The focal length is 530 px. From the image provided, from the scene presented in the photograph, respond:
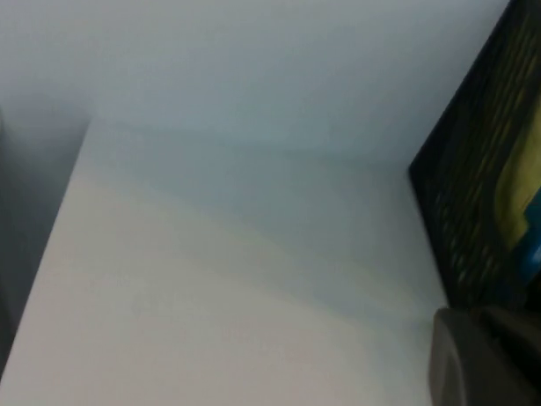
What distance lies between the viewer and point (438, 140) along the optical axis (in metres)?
0.68

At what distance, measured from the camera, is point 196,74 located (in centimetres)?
62.4

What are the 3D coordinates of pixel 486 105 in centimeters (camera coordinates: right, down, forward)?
(23.4, -10.6, 59.0)

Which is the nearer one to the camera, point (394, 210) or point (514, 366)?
point (514, 366)

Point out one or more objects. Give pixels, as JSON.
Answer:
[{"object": "stand", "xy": [482, 176]}]

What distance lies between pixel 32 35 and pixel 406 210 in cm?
47.9

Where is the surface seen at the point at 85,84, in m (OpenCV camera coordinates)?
(-0.214, -0.138, 0.626)

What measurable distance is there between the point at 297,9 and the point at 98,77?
0.24 metres

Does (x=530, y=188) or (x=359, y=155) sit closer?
(x=530, y=188)

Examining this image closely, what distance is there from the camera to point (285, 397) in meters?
0.44

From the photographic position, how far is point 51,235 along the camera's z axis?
51.0cm

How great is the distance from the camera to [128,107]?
65.2 cm

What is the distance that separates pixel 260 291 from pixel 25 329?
209mm

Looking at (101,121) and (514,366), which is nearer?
(514,366)

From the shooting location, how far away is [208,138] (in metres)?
0.69

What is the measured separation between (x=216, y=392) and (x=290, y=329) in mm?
97

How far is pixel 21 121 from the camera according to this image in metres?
0.66

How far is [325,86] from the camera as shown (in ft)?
2.12
